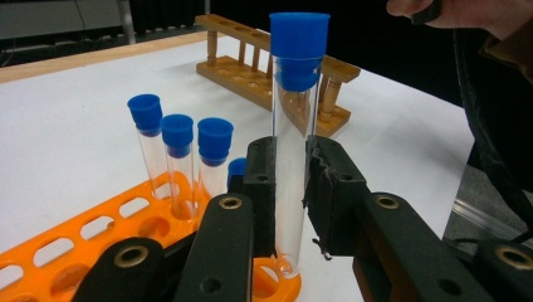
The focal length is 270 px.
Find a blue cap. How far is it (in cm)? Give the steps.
Position in the image: (176, 122)
Endpoints: (177, 115), (177, 157)
Size in the image = 157 - 115 = 42 px
True size ~ 2.2 cm
Distance from the camera = focal length * true size / size in the image = 270 * 2.2 / 42 = 14.1 cm
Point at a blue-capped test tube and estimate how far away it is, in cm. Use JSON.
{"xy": [143, 103], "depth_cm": 14.5}
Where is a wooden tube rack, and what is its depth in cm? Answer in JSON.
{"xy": [239, 77], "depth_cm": 41.6}
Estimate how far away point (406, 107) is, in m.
0.442
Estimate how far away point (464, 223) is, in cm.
115.0
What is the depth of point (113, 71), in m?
0.408
